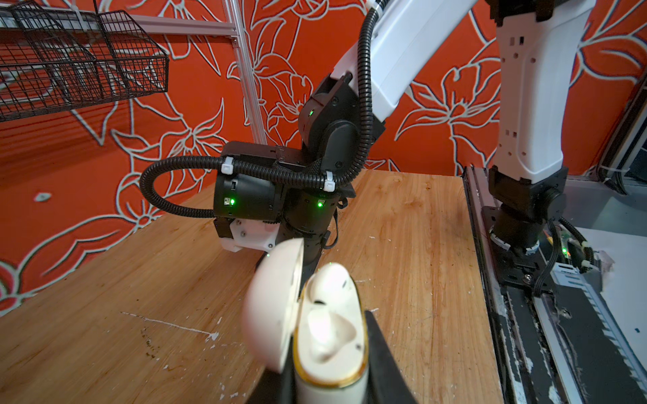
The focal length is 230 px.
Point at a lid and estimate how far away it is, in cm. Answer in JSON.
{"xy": [270, 305], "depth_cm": 6.8}
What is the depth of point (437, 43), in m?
0.200
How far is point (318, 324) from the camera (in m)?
0.068
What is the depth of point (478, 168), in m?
0.645
